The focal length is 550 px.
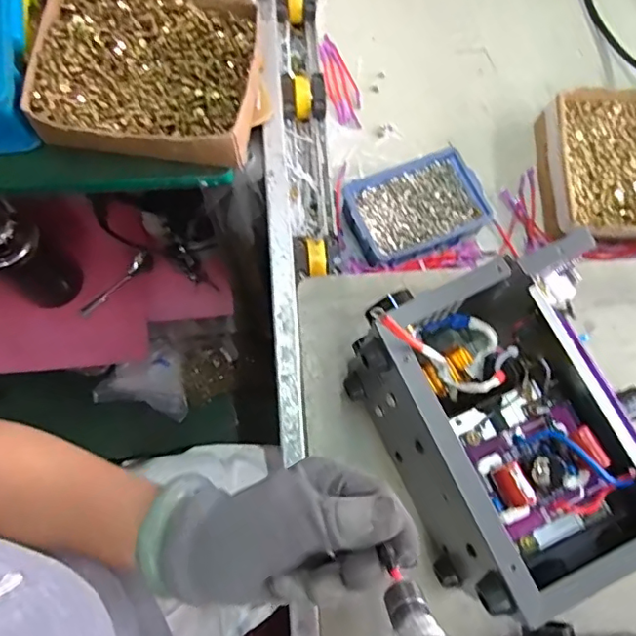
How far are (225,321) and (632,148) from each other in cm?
78.6

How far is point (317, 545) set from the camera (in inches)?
11.43

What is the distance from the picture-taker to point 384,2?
2.443 feet

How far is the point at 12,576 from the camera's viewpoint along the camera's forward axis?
9.86 inches

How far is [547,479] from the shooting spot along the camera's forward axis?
347mm

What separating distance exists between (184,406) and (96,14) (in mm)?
822

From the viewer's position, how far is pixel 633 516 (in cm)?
36.4

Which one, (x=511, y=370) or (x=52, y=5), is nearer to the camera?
(x=511, y=370)

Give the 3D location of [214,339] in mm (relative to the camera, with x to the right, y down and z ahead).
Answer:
(-220, 46, 1157)

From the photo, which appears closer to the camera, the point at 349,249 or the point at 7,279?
the point at 349,249

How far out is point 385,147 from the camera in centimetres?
67.8

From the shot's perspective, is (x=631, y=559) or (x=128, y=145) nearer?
(x=631, y=559)

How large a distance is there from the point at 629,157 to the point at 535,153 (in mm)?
106

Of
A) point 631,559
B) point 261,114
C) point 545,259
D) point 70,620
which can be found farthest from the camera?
point 261,114

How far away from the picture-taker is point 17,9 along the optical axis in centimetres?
52.4

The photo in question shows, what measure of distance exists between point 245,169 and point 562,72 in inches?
17.78

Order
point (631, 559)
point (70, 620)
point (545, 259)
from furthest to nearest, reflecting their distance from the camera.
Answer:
point (545, 259) → point (631, 559) → point (70, 620)

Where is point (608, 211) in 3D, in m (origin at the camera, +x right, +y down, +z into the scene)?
(0.333, -0.123, 0.628)

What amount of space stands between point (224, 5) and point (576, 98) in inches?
16.74

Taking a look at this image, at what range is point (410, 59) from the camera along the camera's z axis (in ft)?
2.36

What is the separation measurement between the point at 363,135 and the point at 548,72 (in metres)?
0.26

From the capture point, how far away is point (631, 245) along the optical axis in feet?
2.07

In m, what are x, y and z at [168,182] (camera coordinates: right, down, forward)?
(-0.154, -0.139, 0.564)
